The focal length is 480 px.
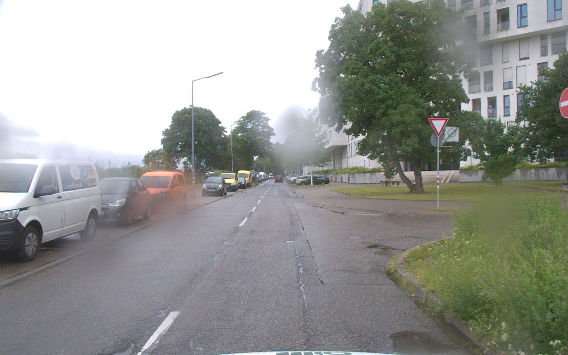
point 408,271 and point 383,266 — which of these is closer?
point 408,271

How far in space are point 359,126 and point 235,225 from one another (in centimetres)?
1739

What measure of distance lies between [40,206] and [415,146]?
2132 centimetres

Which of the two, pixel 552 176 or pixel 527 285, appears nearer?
pixel 527 285

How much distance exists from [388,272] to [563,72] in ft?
110

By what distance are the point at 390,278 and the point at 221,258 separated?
3.36m

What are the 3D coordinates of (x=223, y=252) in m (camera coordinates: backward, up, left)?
(-9.76, -1.51, 1.32)

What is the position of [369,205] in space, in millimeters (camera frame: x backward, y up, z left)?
(-23268, -1439, -3944)

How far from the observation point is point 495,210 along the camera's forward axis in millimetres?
8024

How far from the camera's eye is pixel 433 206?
20.6m

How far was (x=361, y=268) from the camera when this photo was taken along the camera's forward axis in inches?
312

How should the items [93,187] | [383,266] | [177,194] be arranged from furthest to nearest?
[177,194], [93,187], [383,266]

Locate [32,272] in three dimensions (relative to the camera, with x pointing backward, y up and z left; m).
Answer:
(-8.36, -1.63, 4.48)

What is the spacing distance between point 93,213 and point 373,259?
7.74 m

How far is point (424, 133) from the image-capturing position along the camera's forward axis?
28295 millimetres

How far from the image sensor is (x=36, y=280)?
770cm

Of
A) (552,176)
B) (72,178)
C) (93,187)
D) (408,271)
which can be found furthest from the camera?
(552,176)

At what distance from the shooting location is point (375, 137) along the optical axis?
28541mm

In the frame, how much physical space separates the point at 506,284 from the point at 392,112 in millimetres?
24853

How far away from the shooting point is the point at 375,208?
2140 cm

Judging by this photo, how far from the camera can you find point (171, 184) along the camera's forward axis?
71.4 feet

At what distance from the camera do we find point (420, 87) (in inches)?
1193

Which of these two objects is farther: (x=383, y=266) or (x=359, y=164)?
(x=359, y=164)
